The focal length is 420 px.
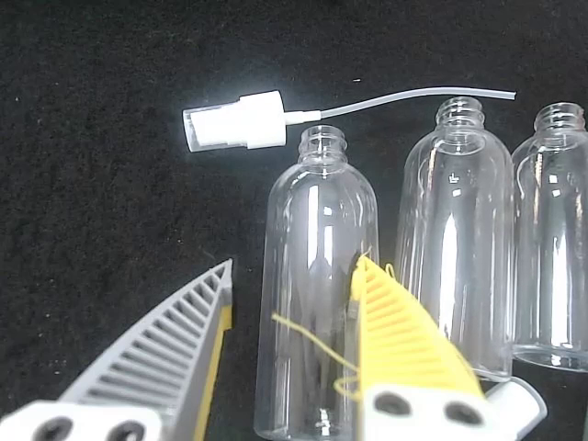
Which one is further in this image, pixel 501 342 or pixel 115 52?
pixel 115 52

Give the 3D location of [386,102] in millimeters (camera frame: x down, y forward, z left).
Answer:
(-56, 206, -51)

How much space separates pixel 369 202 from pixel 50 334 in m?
0.128

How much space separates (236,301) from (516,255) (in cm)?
10.7

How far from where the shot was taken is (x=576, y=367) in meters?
0.146

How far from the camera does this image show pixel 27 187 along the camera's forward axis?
0.174 m

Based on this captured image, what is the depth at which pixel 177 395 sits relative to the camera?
8.0 centimetres

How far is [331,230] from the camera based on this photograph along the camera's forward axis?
146 millimetres

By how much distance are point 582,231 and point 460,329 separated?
0.190 feet

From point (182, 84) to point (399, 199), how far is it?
11.5cm

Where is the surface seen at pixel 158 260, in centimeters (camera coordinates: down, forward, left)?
(1.8, 16.9, 5.0)

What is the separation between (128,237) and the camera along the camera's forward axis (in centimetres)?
17.1

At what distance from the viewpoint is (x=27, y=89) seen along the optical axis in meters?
0.191

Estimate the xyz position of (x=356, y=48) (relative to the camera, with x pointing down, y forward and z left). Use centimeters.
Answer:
(-8.7, 21.8, -3.8)

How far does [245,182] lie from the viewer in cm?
18.5

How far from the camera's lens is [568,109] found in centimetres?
16.4

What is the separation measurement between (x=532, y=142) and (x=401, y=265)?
74mm

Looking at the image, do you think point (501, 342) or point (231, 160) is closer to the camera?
point (501, 342)

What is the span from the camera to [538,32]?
0.770 ft

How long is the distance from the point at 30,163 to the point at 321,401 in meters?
0.151

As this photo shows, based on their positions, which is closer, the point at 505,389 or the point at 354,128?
the point at 505,389
